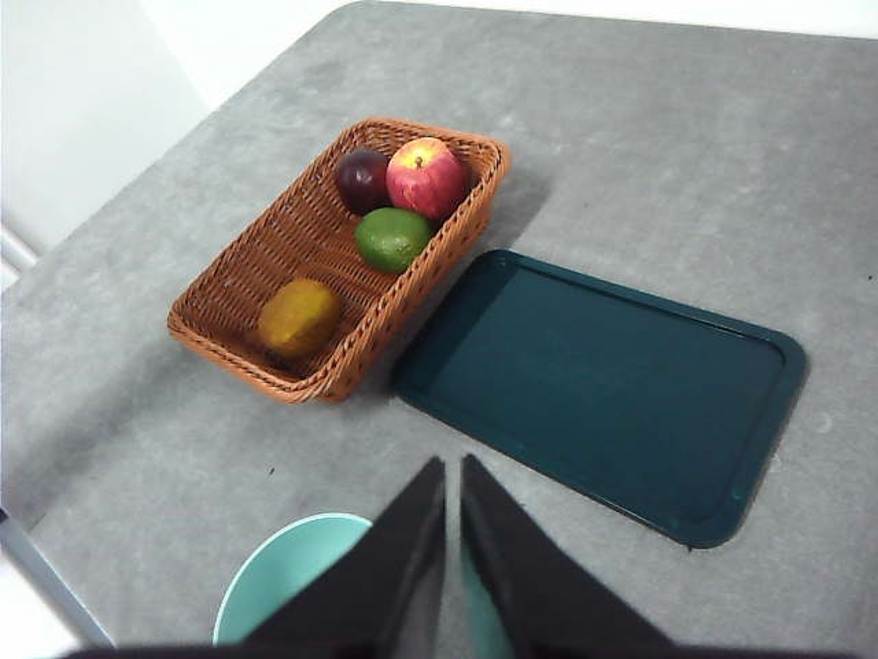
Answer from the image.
[INFO] gripper-frame offset to the red apple: 2.0 centimeters to the left / 0.2 centimeters up / 42.9 centimeters forward
[INFO] the flat dark teal tray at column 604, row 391 ahead of fingertips along the tool axis: 28.7 centimeters
[INFO] claw tip to the green fruit distance: 40.6 centimeters
[INFO] the flat dark teal tray left-right offset from the fingertips: 10.9 centimeters to the right
